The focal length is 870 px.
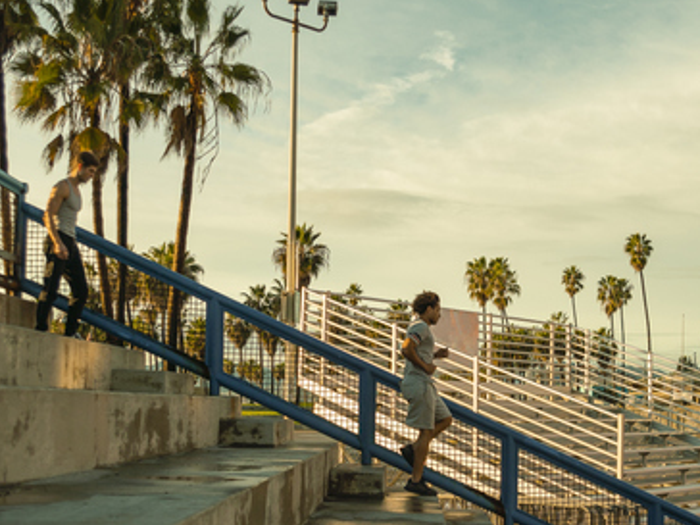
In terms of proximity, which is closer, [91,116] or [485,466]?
[485,466]

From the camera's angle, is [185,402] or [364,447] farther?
[364,447]

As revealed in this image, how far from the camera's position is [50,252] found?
651cm

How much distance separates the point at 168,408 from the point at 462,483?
10.8 feet

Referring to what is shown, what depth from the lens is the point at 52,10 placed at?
20.6 meters

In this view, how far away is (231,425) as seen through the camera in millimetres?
6851

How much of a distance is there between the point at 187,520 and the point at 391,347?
9166 mm

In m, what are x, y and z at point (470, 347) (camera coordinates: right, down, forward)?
(1.89, 1.34, 13.57)

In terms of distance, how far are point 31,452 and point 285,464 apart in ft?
5.68

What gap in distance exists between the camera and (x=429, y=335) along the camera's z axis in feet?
23.3

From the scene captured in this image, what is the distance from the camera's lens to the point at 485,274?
252ft

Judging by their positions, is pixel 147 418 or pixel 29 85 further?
pixel 29 85

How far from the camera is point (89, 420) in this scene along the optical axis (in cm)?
421

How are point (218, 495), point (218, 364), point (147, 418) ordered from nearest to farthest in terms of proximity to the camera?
point (218, 495), point (147, 418), point (218, 364)

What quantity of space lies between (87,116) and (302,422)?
14.4 m

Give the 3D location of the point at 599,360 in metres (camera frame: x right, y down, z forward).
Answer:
(4.46, 1.76, 15.38)

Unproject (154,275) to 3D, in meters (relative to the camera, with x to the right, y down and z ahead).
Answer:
(-1.75, 0.13, 7.80)

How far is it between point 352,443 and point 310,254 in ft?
157

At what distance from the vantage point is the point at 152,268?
7685 millimetres

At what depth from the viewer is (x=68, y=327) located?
6.64 m

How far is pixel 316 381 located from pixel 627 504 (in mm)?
3104

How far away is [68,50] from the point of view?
66.3 feet

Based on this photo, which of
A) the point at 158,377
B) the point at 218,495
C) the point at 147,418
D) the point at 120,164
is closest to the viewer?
the point at 218,495
